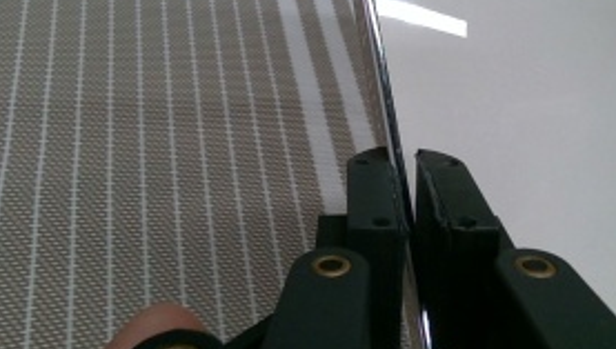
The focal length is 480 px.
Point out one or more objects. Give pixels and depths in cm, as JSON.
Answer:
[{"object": "tray", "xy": [559, 107], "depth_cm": 16.2}, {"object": "placemat", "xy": [134, 118], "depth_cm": 22.7}]

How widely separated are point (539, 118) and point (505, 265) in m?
0.109

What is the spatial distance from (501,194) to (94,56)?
19.8cm

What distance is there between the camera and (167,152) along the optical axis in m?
0.222

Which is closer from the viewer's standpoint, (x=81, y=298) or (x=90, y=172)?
(x=81, y=298)

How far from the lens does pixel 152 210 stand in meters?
0.207

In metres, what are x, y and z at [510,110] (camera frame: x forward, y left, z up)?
(0.160, -0.070, 0.022)

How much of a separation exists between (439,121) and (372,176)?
7.0 centimetres

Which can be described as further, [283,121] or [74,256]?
[283,121]

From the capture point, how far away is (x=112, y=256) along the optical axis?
195 millimetres

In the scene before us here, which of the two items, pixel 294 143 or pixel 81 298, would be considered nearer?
pixel 81 298

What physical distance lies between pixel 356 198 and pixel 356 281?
0.78 inches

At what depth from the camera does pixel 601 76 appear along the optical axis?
0.553 ft

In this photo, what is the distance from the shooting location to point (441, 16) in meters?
0.168

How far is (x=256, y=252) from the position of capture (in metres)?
0.206

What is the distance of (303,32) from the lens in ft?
0.906

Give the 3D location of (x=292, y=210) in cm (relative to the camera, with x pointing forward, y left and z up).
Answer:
(21.9, 0.6, -1.6)

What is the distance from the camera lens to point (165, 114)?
0.759 feet
